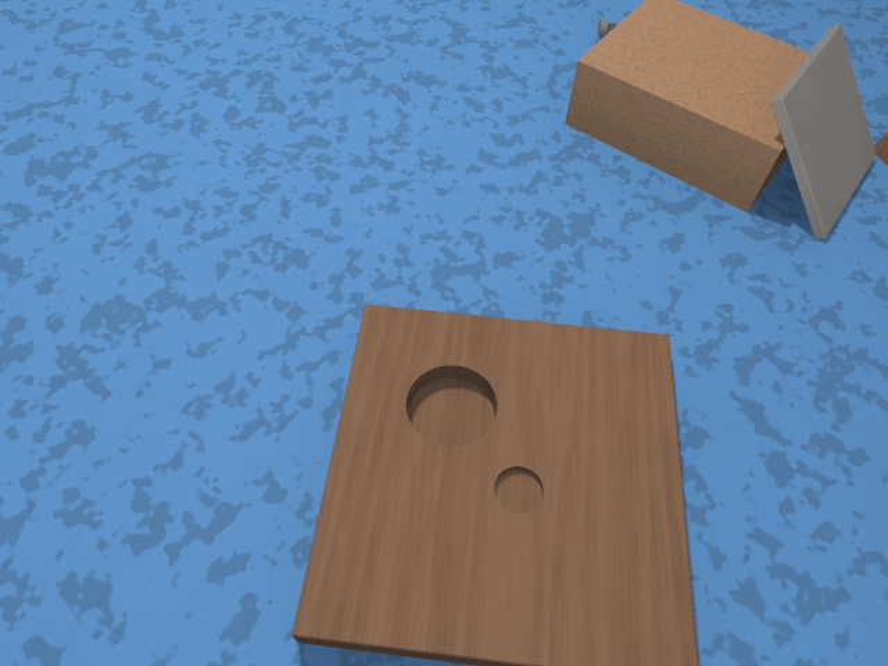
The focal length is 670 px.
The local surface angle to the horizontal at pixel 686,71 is 0 degrees.
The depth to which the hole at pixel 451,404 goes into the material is 11 millimetres.
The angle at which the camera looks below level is 56 degrees.
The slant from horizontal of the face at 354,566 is 0 degrees.
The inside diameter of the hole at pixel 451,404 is 34 millimetres.
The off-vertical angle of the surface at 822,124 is 40 degrees.
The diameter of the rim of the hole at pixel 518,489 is 17 millimetres.
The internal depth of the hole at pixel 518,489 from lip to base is 4 millimetres.
